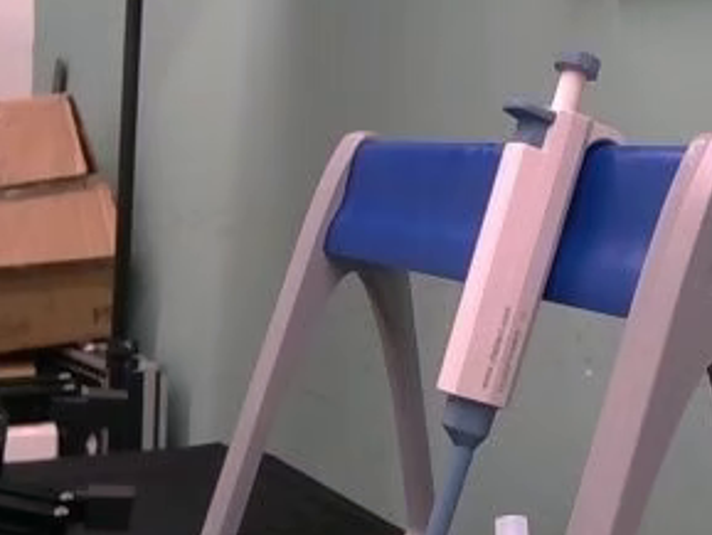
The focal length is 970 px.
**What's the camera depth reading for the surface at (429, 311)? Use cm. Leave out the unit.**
116.8

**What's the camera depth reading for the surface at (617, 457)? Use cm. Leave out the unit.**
31.7

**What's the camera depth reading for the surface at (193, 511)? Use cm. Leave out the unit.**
71.5

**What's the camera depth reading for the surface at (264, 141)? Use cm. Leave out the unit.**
153.5

